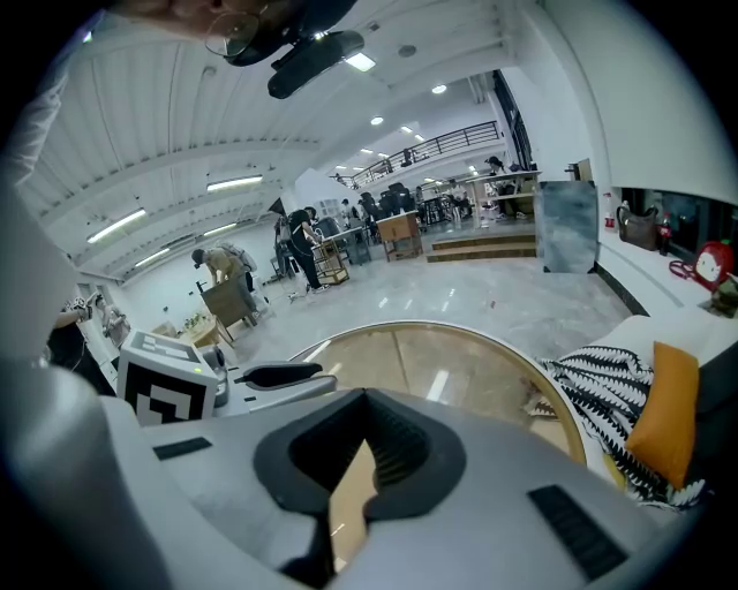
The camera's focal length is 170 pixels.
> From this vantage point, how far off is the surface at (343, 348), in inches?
17.7 in
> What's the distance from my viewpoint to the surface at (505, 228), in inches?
78.4 in
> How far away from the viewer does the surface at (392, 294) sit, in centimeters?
173.0 cm
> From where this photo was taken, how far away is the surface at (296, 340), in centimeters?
145.2 cm
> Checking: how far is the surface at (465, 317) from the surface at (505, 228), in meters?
1.950 m
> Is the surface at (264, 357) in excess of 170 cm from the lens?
no
